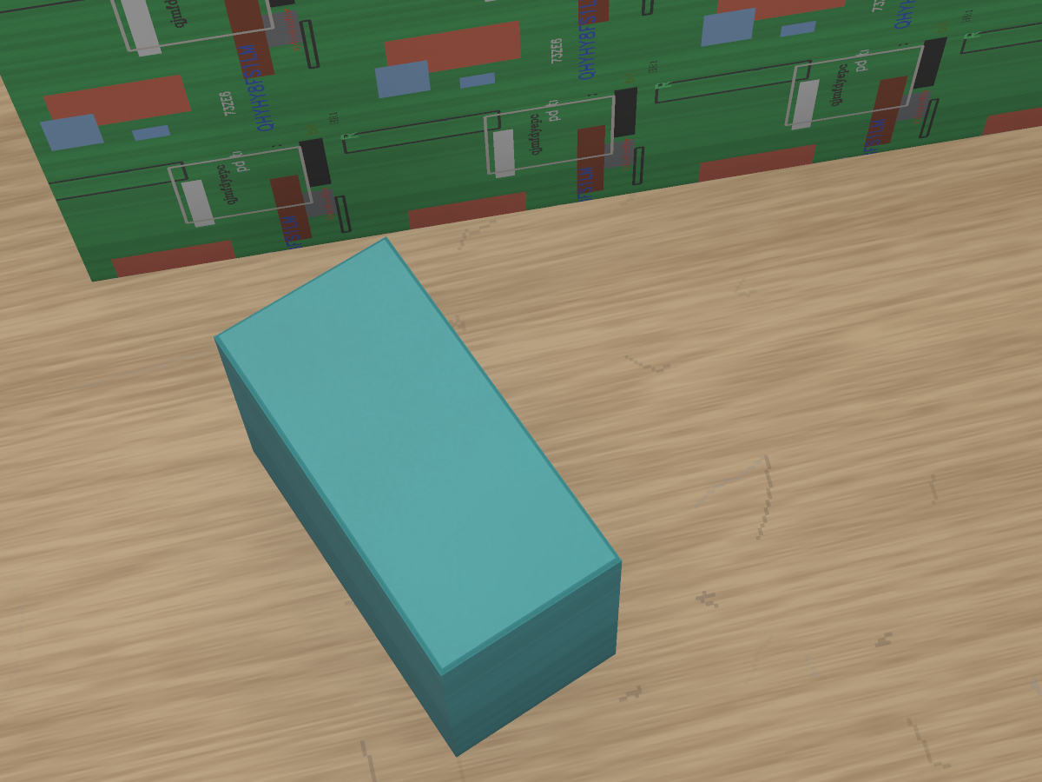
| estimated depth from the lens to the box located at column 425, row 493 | 36.0cm |
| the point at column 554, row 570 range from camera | 35.4cm |
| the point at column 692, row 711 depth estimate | 39.8cm |
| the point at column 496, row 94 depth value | 40.0cm |
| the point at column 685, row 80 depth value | 40.8cm |
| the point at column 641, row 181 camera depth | 44.0cm |
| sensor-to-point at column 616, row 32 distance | 38.9cm |
